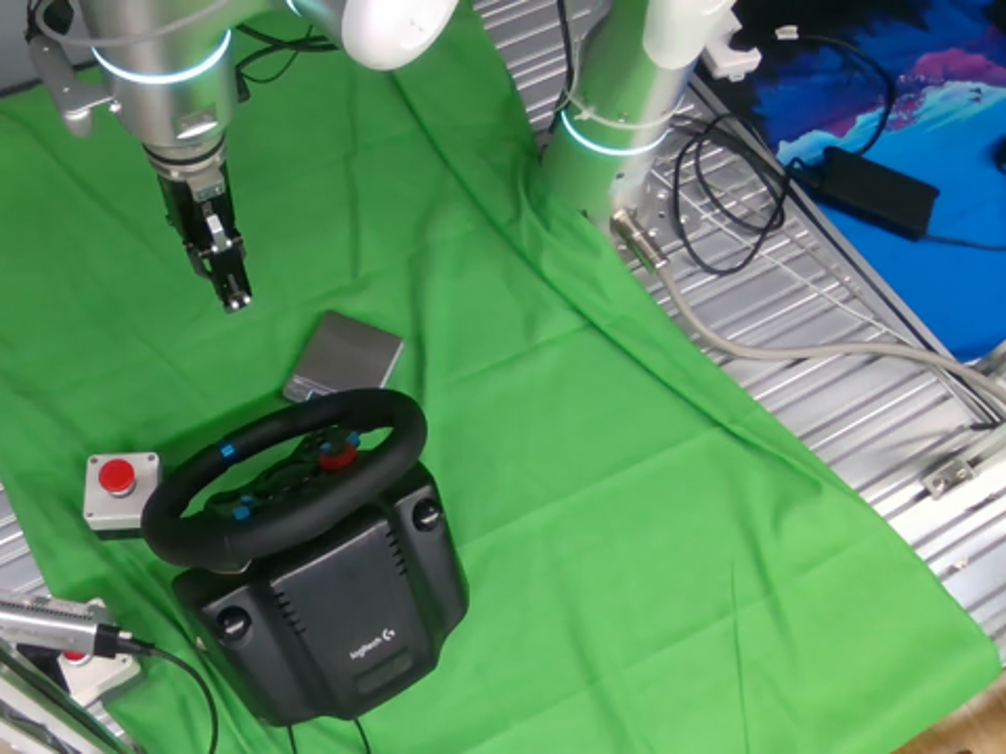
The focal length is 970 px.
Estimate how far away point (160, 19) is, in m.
0.629
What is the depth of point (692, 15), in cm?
89.7
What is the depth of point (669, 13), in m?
0.884
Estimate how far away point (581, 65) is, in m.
1.022
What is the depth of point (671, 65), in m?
0.964
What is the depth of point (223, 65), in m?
0.714
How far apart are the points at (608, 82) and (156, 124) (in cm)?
50.8
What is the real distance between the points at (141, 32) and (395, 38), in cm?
16.8
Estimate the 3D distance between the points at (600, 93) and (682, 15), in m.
0.137
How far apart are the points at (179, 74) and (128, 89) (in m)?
0.043
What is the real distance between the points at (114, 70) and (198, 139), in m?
0.083
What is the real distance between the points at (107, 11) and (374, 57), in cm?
17.5
